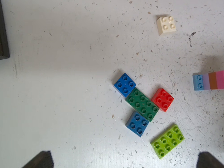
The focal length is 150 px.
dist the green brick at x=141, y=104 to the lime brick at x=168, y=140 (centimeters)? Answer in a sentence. They're about 8.4 centimeters apart.
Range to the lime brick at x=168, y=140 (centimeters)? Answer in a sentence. The camera is 29.2 centimeters from the lime brick at x=168, y=140.
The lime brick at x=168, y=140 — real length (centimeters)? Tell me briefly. Around 6.3 centimeters long.
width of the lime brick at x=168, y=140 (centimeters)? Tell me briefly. Close to 3.6 centimeters.
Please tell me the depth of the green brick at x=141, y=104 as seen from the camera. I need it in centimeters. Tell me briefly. About 29.2 centimeters from the camera.
